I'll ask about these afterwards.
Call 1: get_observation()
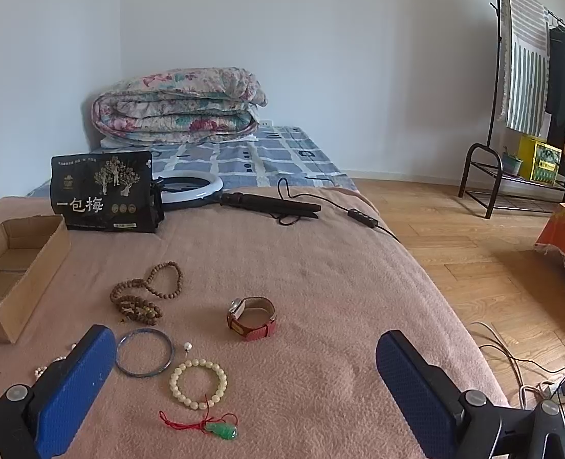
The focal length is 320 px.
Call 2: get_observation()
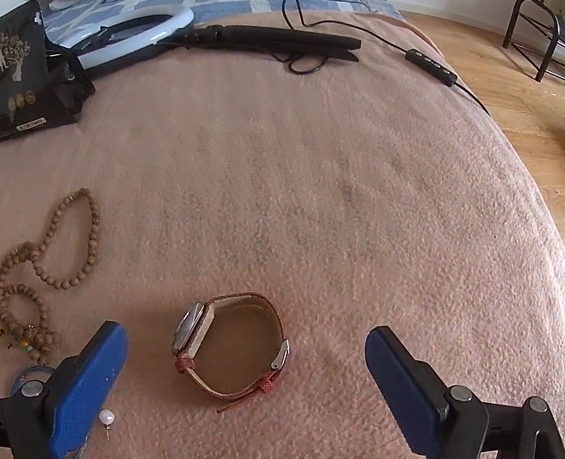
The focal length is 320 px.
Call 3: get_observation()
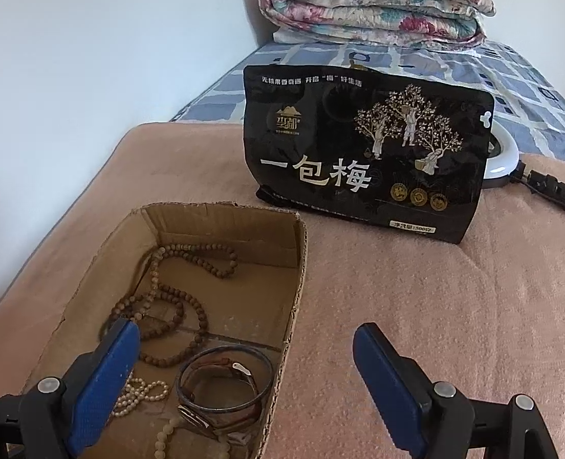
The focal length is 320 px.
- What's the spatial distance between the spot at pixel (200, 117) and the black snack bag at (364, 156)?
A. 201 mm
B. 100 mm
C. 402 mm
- C
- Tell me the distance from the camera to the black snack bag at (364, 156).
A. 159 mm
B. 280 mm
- B
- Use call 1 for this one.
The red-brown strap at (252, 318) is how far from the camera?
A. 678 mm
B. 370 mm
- B
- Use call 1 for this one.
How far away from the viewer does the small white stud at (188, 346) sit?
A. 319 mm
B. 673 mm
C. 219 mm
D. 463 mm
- A
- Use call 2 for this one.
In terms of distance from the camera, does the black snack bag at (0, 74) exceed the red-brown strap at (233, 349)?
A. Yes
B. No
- A
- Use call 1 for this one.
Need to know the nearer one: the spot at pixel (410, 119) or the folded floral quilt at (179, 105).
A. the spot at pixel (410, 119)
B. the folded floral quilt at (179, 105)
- B
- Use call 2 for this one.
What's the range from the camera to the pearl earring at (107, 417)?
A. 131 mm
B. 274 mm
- A
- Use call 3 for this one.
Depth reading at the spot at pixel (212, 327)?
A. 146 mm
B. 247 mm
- B
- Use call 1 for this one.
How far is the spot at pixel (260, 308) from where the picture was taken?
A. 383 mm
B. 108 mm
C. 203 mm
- A
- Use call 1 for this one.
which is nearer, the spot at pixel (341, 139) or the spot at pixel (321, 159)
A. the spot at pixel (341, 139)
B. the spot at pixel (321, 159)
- B
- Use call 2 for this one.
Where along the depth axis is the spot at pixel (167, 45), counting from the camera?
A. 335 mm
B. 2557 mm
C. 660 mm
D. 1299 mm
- A
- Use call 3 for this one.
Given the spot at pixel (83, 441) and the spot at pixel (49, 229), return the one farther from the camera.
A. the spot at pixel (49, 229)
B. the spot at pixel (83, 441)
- A
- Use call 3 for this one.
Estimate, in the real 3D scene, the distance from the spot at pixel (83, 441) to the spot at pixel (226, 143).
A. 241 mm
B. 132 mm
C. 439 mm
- C
